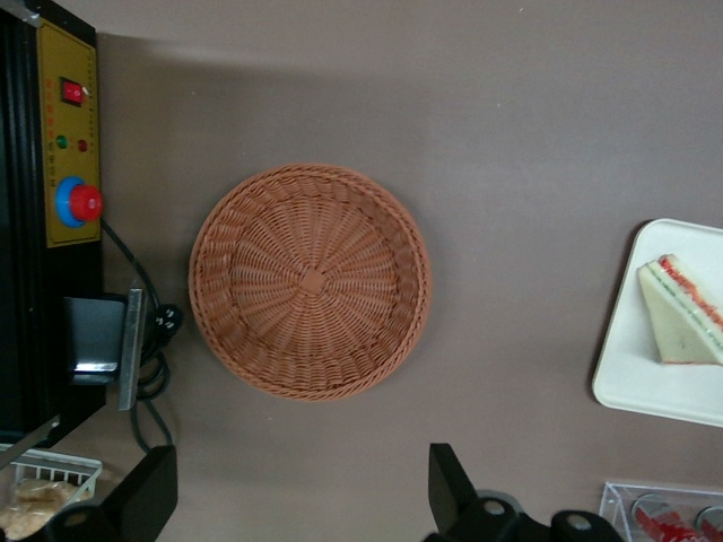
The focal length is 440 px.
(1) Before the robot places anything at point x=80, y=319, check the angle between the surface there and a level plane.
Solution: ~15 degrees
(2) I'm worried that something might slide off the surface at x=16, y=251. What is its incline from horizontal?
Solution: ~52 degrees
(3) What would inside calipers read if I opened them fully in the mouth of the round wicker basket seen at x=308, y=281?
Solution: ~10.6 in
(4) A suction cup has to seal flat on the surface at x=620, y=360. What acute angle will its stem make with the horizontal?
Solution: ~90 degrees
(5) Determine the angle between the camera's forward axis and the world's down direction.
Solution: ~8 degrees
